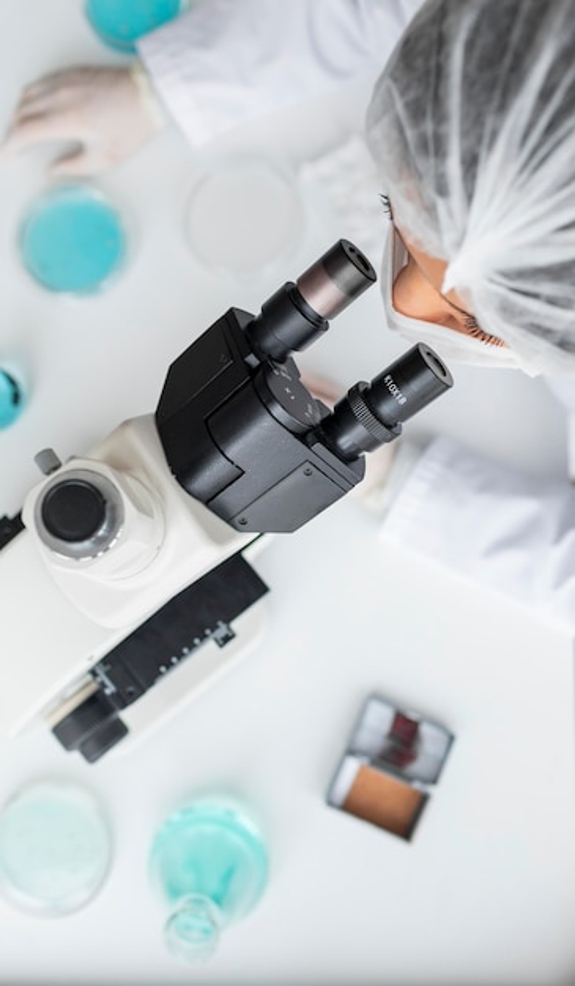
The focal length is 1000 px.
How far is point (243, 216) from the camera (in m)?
0.975
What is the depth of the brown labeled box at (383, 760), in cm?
97.1
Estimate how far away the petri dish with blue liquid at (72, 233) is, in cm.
95.4
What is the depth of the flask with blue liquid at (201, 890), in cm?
96.6
